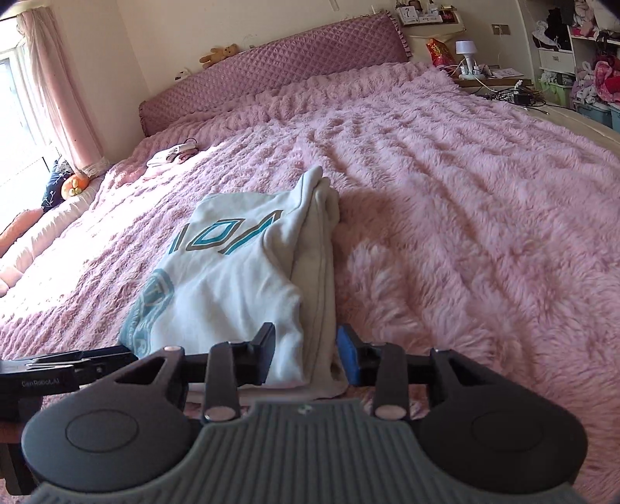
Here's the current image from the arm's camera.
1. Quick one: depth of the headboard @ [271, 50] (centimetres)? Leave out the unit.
155.9
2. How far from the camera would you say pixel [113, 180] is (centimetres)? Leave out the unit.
133.2
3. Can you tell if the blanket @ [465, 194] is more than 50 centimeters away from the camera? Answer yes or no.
no
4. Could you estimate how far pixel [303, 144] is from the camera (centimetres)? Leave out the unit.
64.6
